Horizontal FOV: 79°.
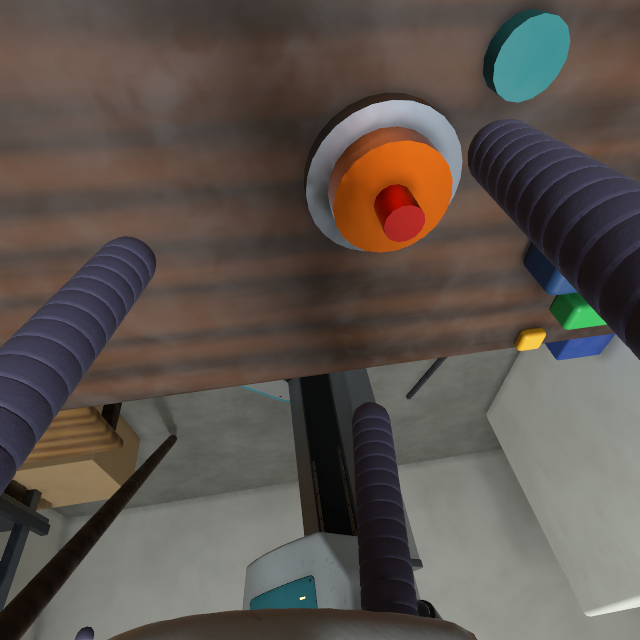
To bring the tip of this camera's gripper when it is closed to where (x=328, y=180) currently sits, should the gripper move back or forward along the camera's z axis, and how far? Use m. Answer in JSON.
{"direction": "forward", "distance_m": 0.122}

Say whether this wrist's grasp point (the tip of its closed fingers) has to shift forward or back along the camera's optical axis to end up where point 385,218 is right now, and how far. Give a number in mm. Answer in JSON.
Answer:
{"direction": "forward", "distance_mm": 95}

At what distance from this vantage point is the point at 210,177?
0.263 metres

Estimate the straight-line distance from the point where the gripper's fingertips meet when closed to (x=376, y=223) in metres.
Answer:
0.142

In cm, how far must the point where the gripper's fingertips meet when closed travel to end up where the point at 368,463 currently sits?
6.7

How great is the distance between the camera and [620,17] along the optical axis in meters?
0.230

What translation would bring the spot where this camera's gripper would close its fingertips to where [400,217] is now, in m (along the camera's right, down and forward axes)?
(0.045, -0.051, 0.094)

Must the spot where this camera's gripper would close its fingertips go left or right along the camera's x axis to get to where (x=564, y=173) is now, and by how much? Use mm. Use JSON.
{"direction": "right", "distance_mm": 40}

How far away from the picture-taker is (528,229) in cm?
7.4

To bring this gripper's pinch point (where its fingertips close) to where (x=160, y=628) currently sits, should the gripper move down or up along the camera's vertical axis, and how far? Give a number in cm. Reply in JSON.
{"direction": "down", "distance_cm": 4.2}

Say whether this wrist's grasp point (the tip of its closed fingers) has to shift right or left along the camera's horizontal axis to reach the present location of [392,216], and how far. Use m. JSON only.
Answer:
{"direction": "right", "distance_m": 0.040}

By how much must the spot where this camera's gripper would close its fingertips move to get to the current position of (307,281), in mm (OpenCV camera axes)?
(-14, -23, 202)

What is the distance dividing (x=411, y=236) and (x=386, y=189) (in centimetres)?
3.4

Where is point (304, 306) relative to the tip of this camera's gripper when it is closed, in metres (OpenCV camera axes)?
(-0.017, -0.002, 0.223)

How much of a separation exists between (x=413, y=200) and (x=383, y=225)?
2.3cm

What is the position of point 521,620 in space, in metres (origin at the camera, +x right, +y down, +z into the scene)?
(1.083, 1.615, 2.094)

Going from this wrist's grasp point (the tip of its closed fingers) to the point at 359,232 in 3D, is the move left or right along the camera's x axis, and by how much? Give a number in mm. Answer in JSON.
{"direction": "right", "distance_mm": 24}

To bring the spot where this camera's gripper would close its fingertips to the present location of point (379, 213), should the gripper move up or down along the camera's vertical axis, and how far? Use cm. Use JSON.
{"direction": "up", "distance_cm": 5.6}

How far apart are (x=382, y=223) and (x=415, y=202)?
0.023 m

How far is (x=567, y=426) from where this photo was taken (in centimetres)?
159.4
